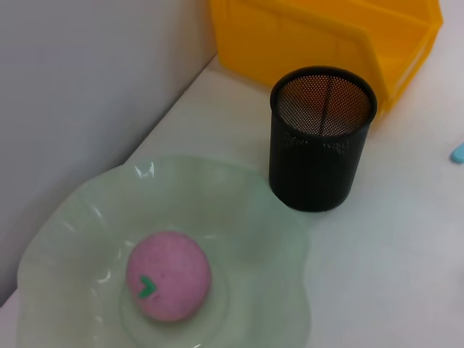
Measure the width of the peach at x=168, y=276 from the image. Use a full sentence.
=> The breadth of the peach at x=168, y=276 is about 2.4 inches.
How long is the pen holder at x=321, y=138, measured along its longest visible side? Use a full sentence.
=> The estimated length of the pen holder at x=321, y=138 is 5.1 inches.
The peach at x=168, y=276 — depth? Use a full sentence.
=> The depth at the peach at x=168, y=276 is 12.7 inches.
Check whether the pen holder at x=321, y=138 measures more than 4 inches from side to side. Yes or no?
=> No
The plate at x=65, y=239 is how far from the camera? Use a full sentence.
=> The z-distance from the camera to the plate at x=65, y=239 is 14.1 inches.
Please compute the straight-line distance between the trash can at x=315, y=167 and the peach at x=168, y=276. Use a full sentence.
=> The distance from the trash can at x=315, y=167 to the peach at x=168, y=276 is 5.7 inches.
